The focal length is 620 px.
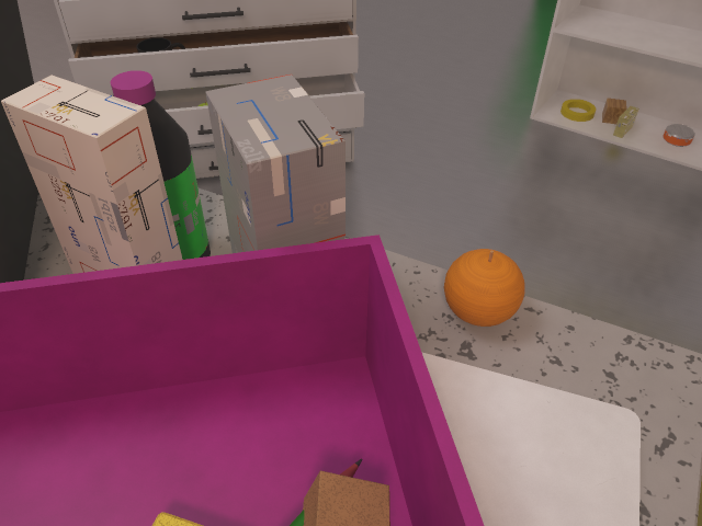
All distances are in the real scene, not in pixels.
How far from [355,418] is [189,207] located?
0.720ft

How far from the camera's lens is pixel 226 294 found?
40.7cm

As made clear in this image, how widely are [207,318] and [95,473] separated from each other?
126 millimetres

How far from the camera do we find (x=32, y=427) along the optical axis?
0.433 m

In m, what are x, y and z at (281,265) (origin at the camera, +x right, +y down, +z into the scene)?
(-0.045, 0.002, 0.399)

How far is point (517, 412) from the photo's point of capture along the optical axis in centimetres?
45.1

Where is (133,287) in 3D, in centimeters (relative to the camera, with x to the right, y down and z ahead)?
(-13.7, 1.5, 38.6)

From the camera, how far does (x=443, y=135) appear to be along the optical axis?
2.034 m

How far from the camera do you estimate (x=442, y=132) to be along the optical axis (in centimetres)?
204.9

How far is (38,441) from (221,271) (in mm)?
182

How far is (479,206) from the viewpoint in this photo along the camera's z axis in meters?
1.764

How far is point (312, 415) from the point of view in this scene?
443mm

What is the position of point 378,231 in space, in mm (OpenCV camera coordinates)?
(75, -85, 1680)

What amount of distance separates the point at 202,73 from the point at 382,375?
4.160 feet

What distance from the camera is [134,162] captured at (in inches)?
15.91

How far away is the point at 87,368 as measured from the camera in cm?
42.9
